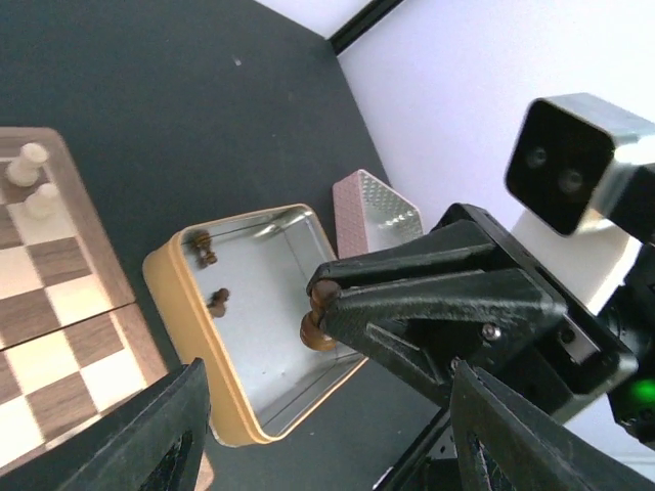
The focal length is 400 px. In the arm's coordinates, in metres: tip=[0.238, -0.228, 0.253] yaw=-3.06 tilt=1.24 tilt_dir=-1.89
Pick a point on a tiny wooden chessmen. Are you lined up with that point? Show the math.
Tiny wooden chessmen: at (325, 288)
Going straight down, the gripper lands at: (19, 464)
Gap right in the image ≈ 0.017 m
Gap up in the image ≈ 0.041 m
Image right, in the arm's axes = (cos(yaw), sin(yaw)) = (cos(-3.06), sin(-3.06)) = (-0.997, -0.082)
Image up, in the arm's axes = (-sin(yaw), cos(yaw)) = (0.082, -0.997)
Move = gap right × image right + gap up × image up = 0.017 × (-0.997, -0.082) + 0.041 × (0.082, -0.997) = (-0.014, -0.042) m
Target = tip + move = (0.238, -0.228) + (-0.014, -0.042) = (0.224, -0.270) m
Distance to move = √((-0.014)² + (-0.042)²) = 0.044 m
Lined up (within 0.02 m)? 0.044 ≥ 0.02, so no
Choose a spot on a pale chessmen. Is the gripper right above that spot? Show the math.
Pale chessmen: at (24, 169)
Going straight down, the gripper lands at: (19, 464)
Gap right in the image ≈ -0.073 m
Gap up in the image ≈ 0.158 m
Image right, in the arm's axes = (cos(yaw), sin(yaw)) = (cos(-3.06), sin(-3.06)) = (-0.997, -0.082)
Image up, in the arm's axes = (-sin(yaw), cos(yaw)) = (0.082, -0.997)
Move = gap right × image right + gap up × image up = -0.073 × (-0.997, -0.082) + 0.158 × (0.082, -0.997) = (0.086, -0.152) m
Target = tip + move = (0.238, -0.228) + (0.086, -0.152) = (0.324, -0.380) m
Distance to move = √(0.086² + (-0.152)²) = 0.175 m
Lined up (within 0.02 m)? 0.175 ≥ 0.02, so no
